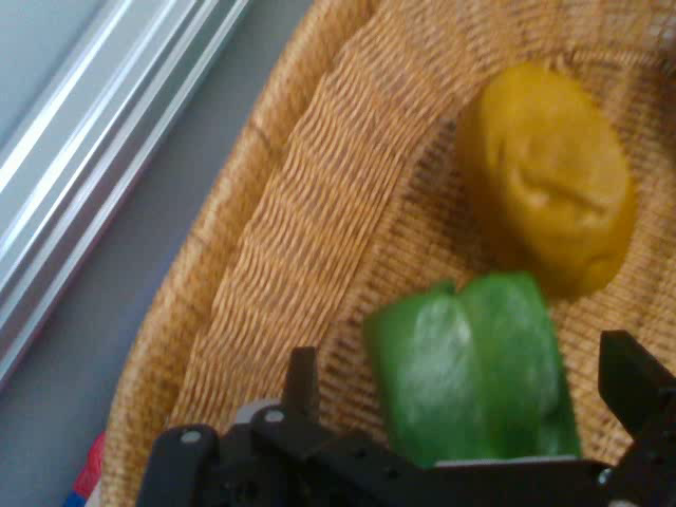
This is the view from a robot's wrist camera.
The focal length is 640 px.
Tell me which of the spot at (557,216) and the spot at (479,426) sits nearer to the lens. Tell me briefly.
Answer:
The closer one is the spot at (479,426).
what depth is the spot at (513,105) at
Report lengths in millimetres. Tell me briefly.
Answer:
Somewhere near 236 mm.
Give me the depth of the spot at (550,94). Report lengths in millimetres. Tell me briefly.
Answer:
237 mm, roughly.
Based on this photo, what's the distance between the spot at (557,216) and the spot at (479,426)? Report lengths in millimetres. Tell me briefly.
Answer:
roughly 81 mm
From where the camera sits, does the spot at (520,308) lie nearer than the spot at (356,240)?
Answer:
Yes.
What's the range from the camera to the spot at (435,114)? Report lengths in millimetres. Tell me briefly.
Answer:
Close to 280 mm.
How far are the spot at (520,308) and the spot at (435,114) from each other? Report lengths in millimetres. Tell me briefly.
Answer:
111 mm
